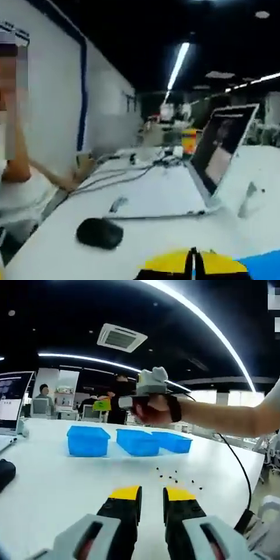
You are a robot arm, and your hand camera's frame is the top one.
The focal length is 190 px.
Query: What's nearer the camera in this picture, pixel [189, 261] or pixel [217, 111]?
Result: pixel [189, 261]
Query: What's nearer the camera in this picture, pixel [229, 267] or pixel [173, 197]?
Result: pixel [229, 267]
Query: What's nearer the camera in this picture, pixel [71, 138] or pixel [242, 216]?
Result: pixel [242, 216]
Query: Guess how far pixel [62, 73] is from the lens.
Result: 104.5 inches
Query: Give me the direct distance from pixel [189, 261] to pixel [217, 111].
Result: 24.6 inches
